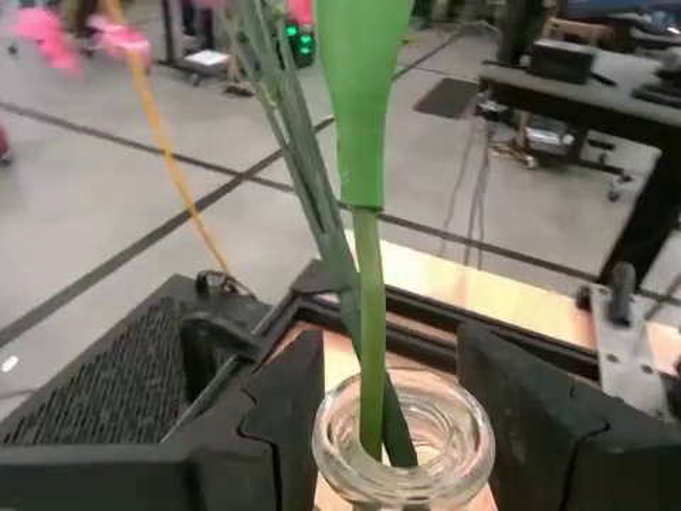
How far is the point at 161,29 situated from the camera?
4528mm

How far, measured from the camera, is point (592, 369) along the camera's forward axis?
411 millimetres

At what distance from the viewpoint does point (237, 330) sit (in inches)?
14.82

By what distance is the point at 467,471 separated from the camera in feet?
0.263

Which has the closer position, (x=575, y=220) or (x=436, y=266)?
(x=436, y=266)

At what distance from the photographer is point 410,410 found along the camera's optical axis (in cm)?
9.1

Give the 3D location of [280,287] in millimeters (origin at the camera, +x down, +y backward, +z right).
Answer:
(127, -1821, -239)

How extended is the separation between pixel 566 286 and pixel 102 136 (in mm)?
2785

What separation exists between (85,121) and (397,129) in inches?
84.43

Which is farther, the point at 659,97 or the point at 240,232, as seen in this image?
the point at 240,232

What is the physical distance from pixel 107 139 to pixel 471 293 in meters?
2.934

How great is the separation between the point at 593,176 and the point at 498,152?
648 mm

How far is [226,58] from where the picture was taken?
3.975 meters

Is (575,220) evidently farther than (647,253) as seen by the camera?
Yes

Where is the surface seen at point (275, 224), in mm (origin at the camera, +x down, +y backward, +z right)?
(-147, -2230, -312)

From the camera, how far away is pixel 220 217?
2233 millimetres

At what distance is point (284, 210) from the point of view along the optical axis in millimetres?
2347
